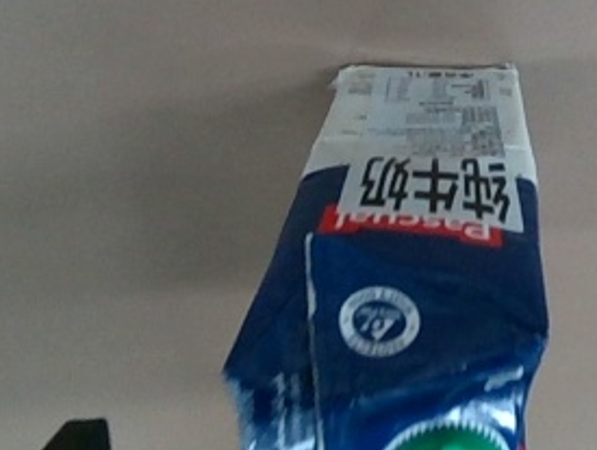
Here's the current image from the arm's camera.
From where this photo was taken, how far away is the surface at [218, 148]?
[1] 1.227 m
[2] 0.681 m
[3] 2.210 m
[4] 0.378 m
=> 4
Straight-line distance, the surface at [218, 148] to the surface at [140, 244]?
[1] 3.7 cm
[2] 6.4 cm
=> 2
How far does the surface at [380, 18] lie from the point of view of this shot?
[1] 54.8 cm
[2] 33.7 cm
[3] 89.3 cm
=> 2
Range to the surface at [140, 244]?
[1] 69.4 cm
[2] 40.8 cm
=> 2
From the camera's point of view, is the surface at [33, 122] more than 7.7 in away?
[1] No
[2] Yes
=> 2
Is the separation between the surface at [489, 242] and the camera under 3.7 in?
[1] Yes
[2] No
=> 2
